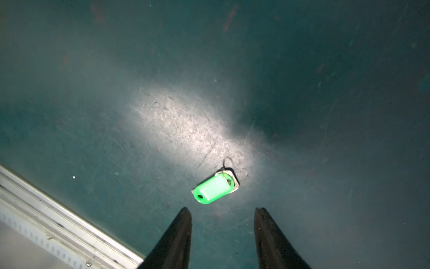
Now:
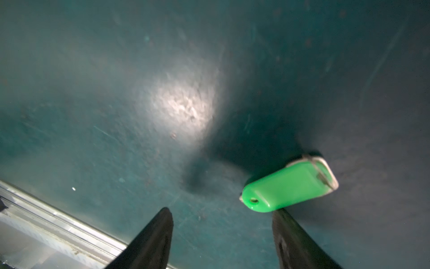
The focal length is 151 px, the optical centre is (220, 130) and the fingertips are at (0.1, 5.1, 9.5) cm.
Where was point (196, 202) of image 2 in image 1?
[165, 193]
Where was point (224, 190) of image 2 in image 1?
[183, 186]
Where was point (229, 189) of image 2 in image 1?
[186, 185]
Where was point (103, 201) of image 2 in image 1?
[95, 189]
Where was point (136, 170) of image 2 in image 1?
[130, 168]
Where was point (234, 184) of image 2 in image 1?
[189, 182]
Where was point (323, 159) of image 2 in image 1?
[231, 172]
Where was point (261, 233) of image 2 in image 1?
[203, 217]
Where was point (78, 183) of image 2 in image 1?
[80, 173]
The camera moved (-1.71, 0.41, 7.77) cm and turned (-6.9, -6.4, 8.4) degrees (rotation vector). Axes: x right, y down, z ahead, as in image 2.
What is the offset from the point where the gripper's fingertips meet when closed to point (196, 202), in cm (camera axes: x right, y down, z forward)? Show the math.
In image 1: (165, 193)
Lens distortion: small, but non-square pixels can throw off triangulation
Estimated depth ≈ 11.1 cm
Right of the camera ≈ -1.8 cm
Down from the camera ≈ 4.9 cm
From the fingertips = (right, down, depth) - fingertips = (-1.8, 4.9, 11.1) - (0.1, 5.1, 9.5) = (-1.9, -0.2, 1.6) cm
Between the fingers? maybe
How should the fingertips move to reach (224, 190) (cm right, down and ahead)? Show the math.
In image 1: (183, 186)
Lens distortion: small, but non-square pixels can throw off triangulation
Estimated depth ≈ 9.9 cm
Right of the camera ≈ 0.3 cm
Down from the camera ≈ 3.7 cm
From the fingertips = (right, down, depth) - fingertips = (0.3, 3.7, 9.9) - (0.1, 5.1, 9.5) = (0.2, -1.4, 0.4) cm
Between the fingers? maybe
